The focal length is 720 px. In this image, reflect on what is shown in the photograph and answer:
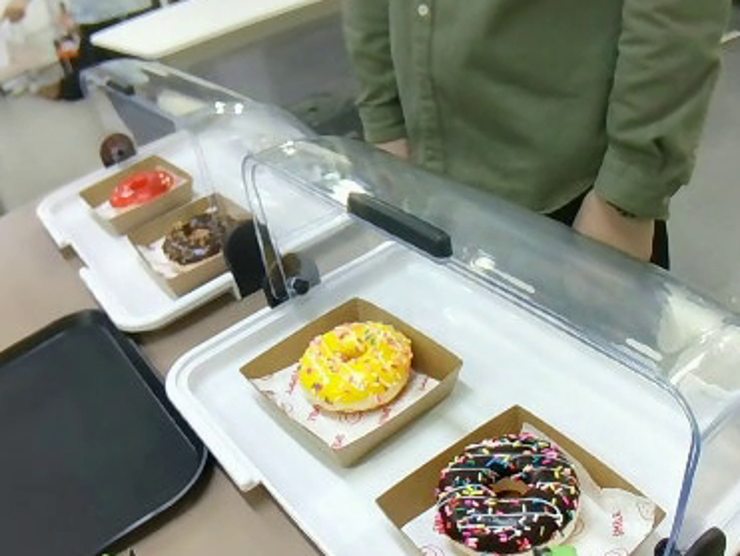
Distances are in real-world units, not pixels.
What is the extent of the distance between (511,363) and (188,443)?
0.906ft

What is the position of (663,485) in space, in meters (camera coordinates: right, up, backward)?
(0.201, -0.139, -0.452)

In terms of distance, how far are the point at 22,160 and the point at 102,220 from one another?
10.120ft

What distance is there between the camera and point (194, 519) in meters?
0.511

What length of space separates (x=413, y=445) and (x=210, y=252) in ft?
1.205

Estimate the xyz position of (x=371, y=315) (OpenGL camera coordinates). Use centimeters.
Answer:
(0.2, -3.3, -63.1)

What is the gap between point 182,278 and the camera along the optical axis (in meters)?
0.754

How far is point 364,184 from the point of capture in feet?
1.594

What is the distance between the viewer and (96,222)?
3.145 ft

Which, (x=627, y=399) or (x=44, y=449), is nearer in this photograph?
(x=627, y=399)

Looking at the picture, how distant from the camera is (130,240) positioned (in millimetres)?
869

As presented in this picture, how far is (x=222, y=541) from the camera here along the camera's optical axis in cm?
49.1

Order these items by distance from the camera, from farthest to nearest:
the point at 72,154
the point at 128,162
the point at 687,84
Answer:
the point at 72,154, the point at 128,162, the point at 687,84

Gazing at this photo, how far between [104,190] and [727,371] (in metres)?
0.922

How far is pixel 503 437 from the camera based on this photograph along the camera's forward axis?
47.0cm

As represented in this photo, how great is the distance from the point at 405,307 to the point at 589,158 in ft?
0.802

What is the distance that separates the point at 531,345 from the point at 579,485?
0.182 metres

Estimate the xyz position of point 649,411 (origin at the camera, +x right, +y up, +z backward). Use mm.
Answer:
(210, -98, -509)

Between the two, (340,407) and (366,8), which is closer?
(340,407)

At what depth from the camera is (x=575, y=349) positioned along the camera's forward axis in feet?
1.903

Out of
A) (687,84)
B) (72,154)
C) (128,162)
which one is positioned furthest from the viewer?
(72,154)

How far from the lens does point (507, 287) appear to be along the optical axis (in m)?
0.379

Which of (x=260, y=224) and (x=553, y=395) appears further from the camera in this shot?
(x=260, y=224)
